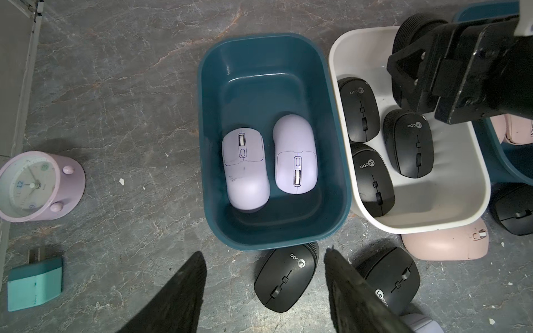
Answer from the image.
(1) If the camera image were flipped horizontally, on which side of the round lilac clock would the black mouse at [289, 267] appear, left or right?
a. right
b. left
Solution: b
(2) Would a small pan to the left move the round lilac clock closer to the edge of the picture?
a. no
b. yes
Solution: a
